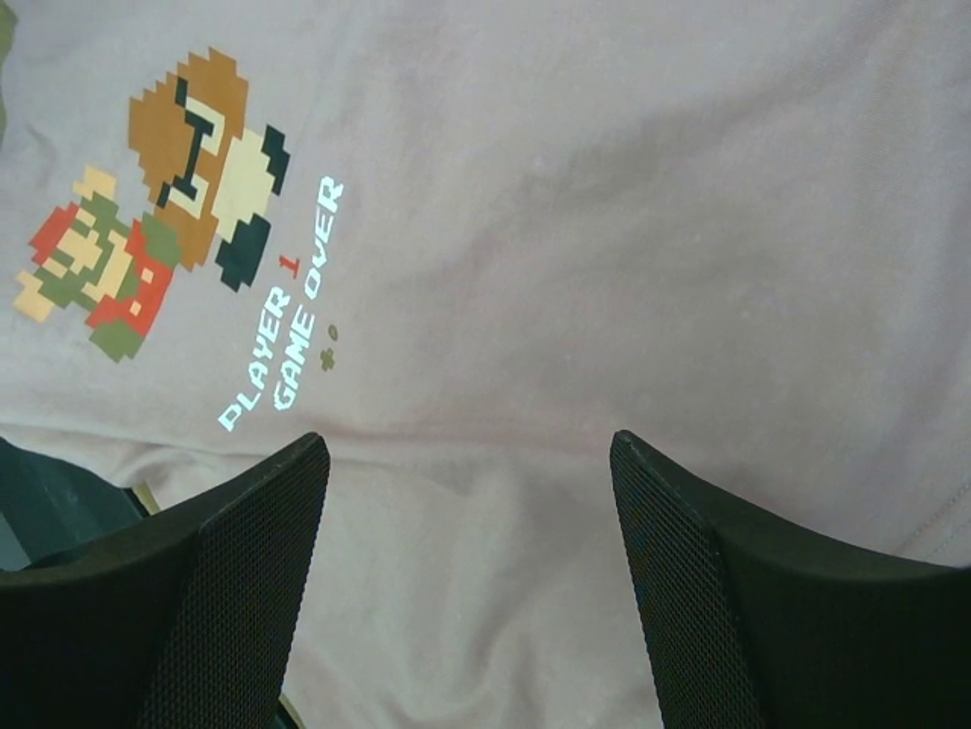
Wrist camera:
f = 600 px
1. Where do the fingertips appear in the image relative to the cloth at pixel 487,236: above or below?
In the image, the fingertips are below the cloth at pixel 487,236.
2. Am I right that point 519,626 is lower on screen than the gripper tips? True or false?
True.
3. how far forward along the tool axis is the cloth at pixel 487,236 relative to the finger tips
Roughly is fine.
It's 11 cm.
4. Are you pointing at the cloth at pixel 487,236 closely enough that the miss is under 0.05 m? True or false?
True.
